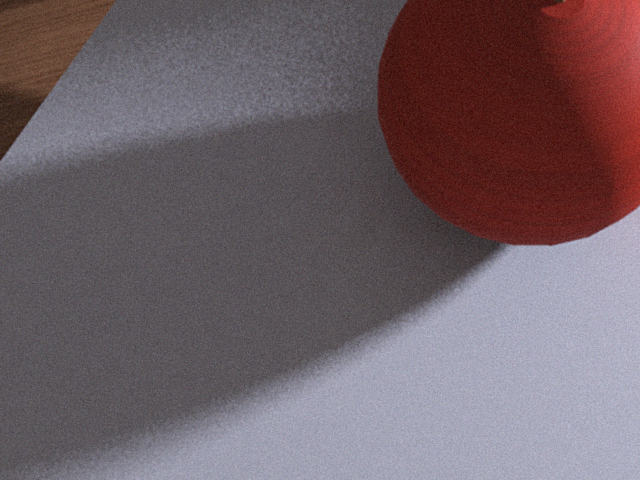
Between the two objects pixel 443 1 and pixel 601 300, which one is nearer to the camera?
pixel 443 1

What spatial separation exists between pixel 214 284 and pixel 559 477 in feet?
0.283

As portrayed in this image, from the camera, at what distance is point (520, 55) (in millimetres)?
202

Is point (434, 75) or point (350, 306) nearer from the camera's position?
point (434, 75)

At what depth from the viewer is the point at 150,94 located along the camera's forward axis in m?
0.270

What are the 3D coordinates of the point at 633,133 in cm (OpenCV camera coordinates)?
(6.0, -2.0, 20.6)

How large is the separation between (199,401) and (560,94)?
3.90 inches

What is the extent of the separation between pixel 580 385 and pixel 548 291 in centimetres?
2.3

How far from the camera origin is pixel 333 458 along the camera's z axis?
0.227 meters

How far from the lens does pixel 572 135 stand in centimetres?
20.3

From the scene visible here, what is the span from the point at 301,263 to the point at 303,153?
0.030 m

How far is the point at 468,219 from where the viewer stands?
0.223m

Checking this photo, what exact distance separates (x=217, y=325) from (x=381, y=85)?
64 millimetres

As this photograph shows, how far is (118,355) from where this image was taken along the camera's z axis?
0.781 feet

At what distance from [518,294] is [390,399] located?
0.127 ft

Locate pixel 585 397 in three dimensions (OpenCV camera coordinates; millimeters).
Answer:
(57, 34, 233)

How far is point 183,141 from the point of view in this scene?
0.865 ft

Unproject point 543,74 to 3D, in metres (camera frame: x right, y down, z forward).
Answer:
(0.042, -0.031, 0.202)

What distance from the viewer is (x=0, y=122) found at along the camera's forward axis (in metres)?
1.034

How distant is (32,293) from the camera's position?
0.803ft
